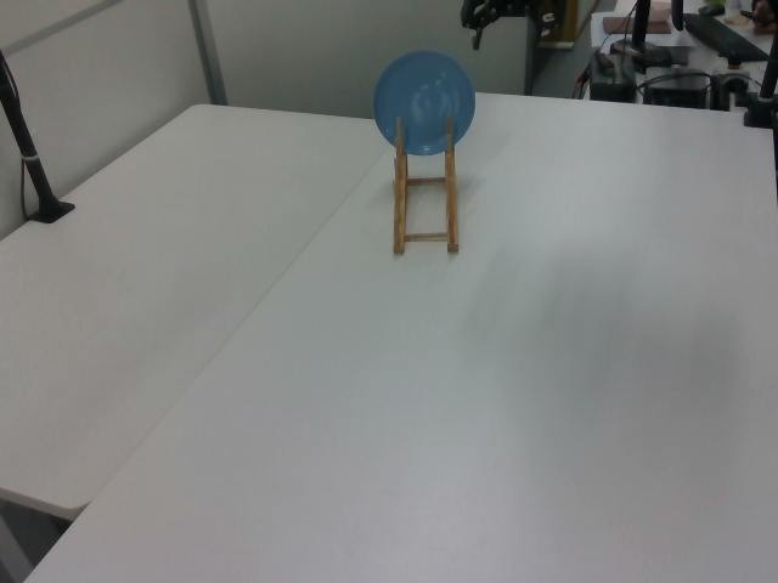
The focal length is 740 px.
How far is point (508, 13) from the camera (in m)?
1.097
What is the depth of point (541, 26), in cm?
112.0
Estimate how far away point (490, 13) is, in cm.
110.2
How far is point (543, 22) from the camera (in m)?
1.114
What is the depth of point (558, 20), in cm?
111.2
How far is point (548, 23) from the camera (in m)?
1.124
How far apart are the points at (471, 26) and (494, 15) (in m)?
0.039
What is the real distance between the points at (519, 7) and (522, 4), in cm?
0.7
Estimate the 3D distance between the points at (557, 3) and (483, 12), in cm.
10.9
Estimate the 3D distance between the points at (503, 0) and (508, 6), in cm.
1.1
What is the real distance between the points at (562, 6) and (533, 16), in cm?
4.4
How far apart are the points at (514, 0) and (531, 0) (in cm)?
2.5
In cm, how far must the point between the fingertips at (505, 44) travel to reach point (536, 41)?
4.9
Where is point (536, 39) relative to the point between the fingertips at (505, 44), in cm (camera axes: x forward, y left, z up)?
-1.7, -4.6, 0.2
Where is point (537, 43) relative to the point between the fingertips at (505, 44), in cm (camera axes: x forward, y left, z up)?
-1.3, -4.9, -0.2
